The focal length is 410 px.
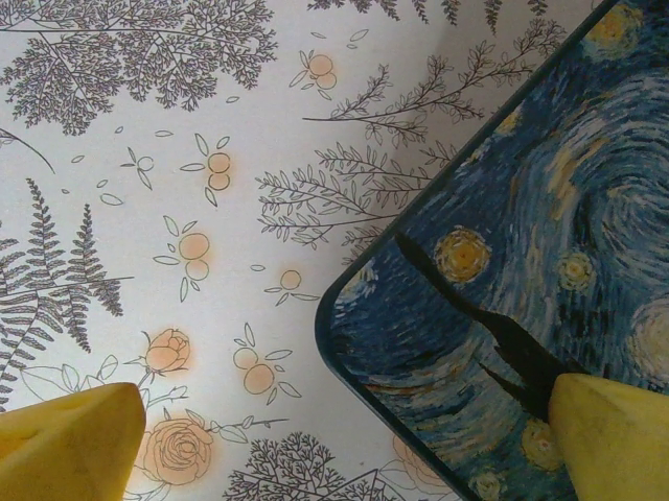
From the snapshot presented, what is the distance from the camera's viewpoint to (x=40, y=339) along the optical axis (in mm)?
167

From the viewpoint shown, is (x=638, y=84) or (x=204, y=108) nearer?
(x=638, y=84)

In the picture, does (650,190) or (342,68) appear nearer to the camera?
(650,190)

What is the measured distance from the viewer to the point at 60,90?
6.97 inches

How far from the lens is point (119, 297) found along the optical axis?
0.169 metres

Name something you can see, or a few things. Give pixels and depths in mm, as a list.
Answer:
- box (523, 262): 95 mm

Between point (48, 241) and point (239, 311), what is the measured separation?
0.286 feet

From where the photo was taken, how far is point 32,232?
171mm

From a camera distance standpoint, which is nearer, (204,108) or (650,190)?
(650,190)

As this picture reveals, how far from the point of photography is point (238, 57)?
0.178 m

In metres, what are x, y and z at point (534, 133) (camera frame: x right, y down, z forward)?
(0.047, -0.028, 0.096)

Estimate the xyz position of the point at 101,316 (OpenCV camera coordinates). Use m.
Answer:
(-0.098, 0.027, 0.168)

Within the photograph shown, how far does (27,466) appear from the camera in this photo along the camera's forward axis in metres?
0.061

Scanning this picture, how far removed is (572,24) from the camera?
0.180 meters

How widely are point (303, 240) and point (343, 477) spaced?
9.7cm

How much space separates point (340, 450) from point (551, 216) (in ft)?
0.400

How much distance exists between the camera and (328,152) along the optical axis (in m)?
0.174

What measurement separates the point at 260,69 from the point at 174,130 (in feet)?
0.152
